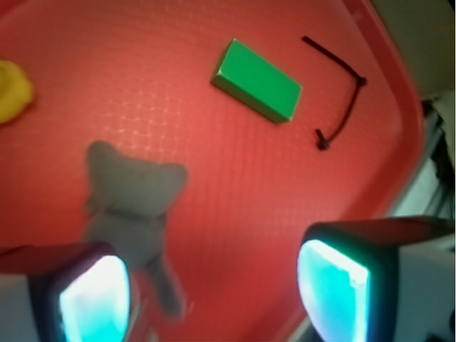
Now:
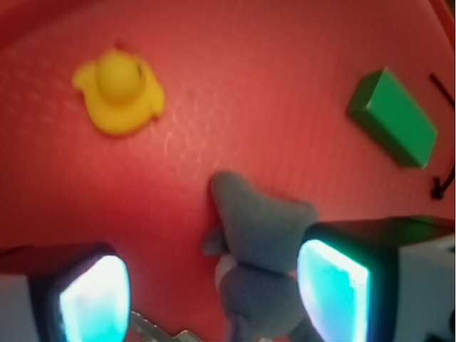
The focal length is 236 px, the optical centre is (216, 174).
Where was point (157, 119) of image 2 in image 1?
[31, 108]
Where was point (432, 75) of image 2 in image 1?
[305, 37]
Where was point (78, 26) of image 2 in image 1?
out of view
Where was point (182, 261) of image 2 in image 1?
[72, 223]
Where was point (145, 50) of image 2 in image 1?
[18, 55]
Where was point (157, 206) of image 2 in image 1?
[42, 180]
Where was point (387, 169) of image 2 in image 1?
[263, 128]
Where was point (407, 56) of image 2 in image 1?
[276, 24]
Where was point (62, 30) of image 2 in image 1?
out of view
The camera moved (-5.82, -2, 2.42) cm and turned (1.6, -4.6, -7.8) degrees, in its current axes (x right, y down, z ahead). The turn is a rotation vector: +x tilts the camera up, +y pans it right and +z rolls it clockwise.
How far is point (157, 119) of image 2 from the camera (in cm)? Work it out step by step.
Same point in image 1: (31, 108)
Lens distortion: too large to triangulate
Depth by eye ≈ 10.5 cm
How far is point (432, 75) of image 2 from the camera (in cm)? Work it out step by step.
Same point in image 1: (305, 37)
Lens distortion: too large to triangulate
Depth by eye ≈ 15.5 cm
